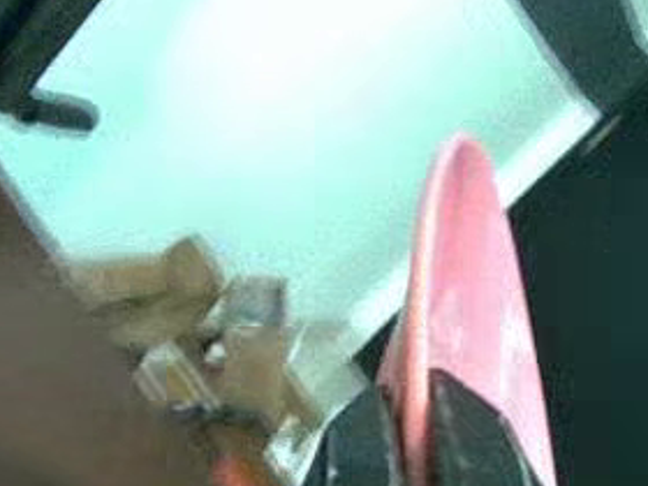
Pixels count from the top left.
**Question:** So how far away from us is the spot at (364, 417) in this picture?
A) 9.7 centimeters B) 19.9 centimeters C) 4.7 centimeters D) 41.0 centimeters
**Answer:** A)

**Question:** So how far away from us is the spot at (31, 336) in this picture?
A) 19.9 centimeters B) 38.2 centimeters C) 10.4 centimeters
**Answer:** B)

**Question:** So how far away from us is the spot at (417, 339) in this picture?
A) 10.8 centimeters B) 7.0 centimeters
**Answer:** A)

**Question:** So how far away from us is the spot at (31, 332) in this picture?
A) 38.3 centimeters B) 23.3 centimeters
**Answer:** A)

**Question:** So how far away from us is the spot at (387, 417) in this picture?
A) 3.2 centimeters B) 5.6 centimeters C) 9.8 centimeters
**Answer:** C)

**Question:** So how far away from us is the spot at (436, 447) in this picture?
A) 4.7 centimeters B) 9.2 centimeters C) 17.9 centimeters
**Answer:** B)

